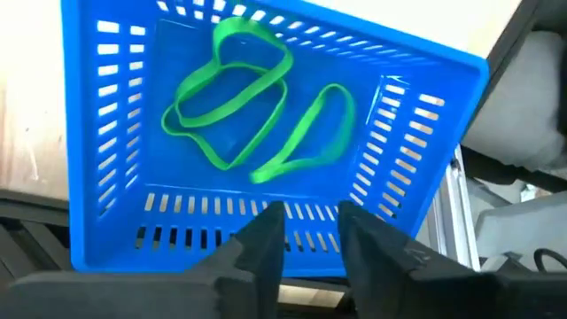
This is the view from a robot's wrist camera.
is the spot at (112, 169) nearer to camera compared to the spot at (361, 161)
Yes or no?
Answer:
Yes
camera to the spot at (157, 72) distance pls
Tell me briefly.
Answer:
Looks like 13.8 centimeters.
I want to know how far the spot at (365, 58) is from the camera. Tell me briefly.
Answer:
About 14.4 centimeters from the camera.
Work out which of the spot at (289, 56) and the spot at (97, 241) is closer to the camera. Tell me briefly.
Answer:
The spot at (97, 241) is nearer the lens.
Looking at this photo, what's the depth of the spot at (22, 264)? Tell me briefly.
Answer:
It's 11.7 centimeters away.
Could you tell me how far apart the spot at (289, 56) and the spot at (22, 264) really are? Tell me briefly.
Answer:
It comes to 14.5 centimeters.
